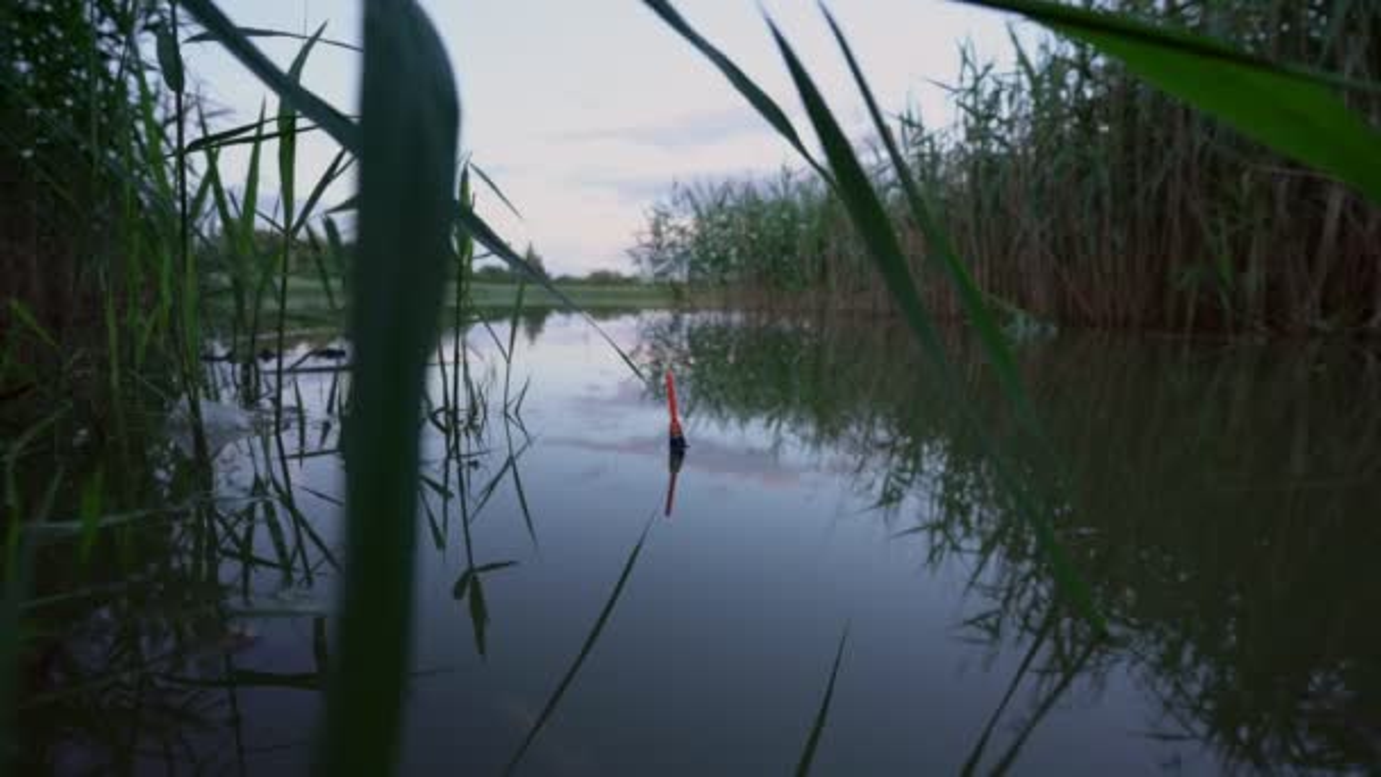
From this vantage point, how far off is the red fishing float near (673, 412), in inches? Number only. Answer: 39.8
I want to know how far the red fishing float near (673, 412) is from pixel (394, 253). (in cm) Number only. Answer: 76.1
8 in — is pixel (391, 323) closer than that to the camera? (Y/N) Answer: N
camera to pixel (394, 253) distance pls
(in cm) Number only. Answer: 25.7
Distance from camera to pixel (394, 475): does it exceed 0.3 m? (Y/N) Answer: N
